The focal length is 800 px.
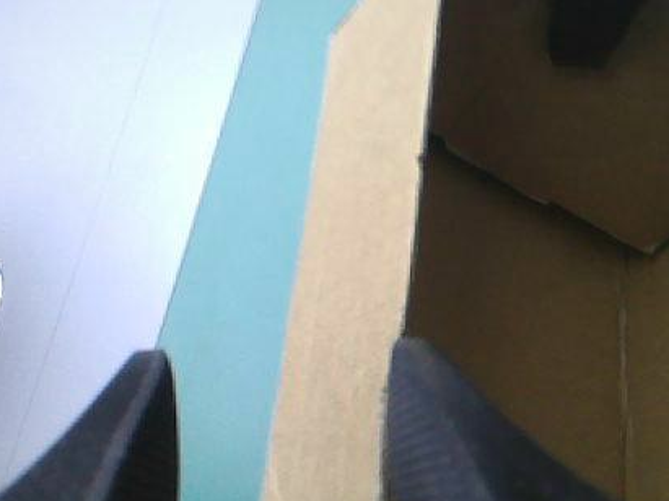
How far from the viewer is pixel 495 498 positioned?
3.11 inches

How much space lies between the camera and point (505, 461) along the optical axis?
8.7cm

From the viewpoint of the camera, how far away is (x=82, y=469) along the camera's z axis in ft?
0.274

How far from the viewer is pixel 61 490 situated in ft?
0.262

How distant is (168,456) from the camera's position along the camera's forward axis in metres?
0.111

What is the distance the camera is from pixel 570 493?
8.2 cm

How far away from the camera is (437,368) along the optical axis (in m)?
0.108

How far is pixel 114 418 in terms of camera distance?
94 millimetres

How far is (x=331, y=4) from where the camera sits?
2.205 ft
